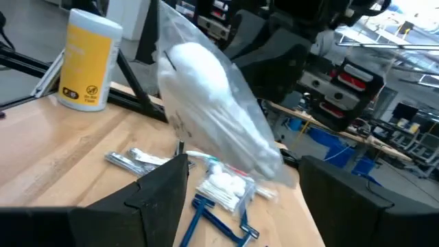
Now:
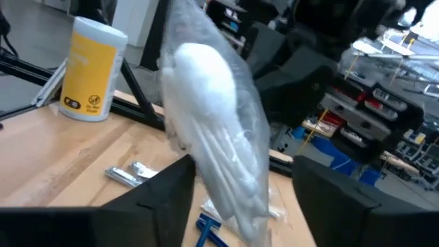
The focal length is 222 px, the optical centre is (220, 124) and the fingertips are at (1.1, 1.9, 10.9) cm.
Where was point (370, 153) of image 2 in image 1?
[344, 122]
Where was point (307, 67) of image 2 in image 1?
[284, 46]
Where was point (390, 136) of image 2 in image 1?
[359, 104]
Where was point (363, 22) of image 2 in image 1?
[331, 8]
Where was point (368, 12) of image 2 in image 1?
out of view
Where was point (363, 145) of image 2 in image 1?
[339, 116]
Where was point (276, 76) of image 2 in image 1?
[256, 54]
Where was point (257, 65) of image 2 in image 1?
[241, 45]
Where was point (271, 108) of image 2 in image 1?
[254, 83]
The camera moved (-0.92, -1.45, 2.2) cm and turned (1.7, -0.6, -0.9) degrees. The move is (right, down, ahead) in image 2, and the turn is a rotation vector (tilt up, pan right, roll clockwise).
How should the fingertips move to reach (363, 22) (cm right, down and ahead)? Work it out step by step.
Match in image 1: (331, 8)
Lens distortion: small
With the camera's turn undone = (331, 8) rotated by (-1.7, 0.6, 0.9) degrees = (334, 17)
Parallax in x = 334 - 363 = -29 px
Pixels from centre = 334 - 220 = 114 px
Depth = (focal length * move right - pixels from centre * move ahead) / parallax = (222 * (-0.92) - 114 * 2.2) / (-29) = (-204.24 - 250.8) / (-29) = -455.04 / (-29) = 15.7 cm
Right of the camera = (x - centre x) * depth / focal length = (363 - 220) * 15.7 / 222 = 10.1 cm
Down from the camera = (y - centre y) * depth / focal length = (22 - 124) * 15.7 / 222 = -7.2 cm
Offset = (right, down, depth) - fingertips = (10.1, -7.2, 15.7) - (1.1, 1.9, 10.9) = (9.0, -9.1, 4.8) cm
Between the fingers? no
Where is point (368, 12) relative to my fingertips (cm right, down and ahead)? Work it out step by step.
Match in image 1: out of view, so can't triangulate
Estimated depth: about 15.5 cm
Right of the camera: about 10.5 cm
Down from the camera: about -7.9 cm
Offset = (right, down, depth) - fingertips = (10.5, -7.9, 15.5) - (1.1, 1.9, 10.9) = (9.4, -9.8, 4.6) cm
Between the fingers? no
